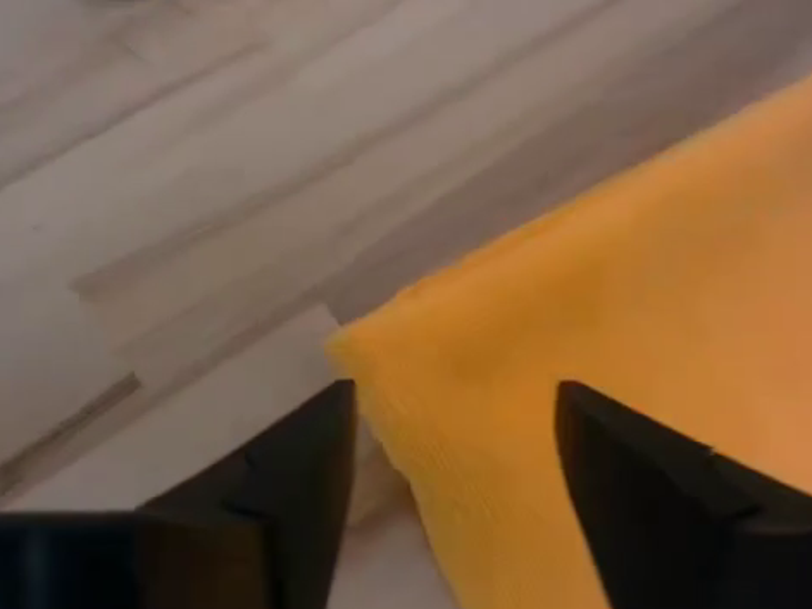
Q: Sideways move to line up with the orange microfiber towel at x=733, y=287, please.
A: Right: 0.085 meters
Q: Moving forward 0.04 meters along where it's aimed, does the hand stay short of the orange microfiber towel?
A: Yes
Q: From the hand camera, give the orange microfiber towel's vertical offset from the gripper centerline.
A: Up: 0.006 meters
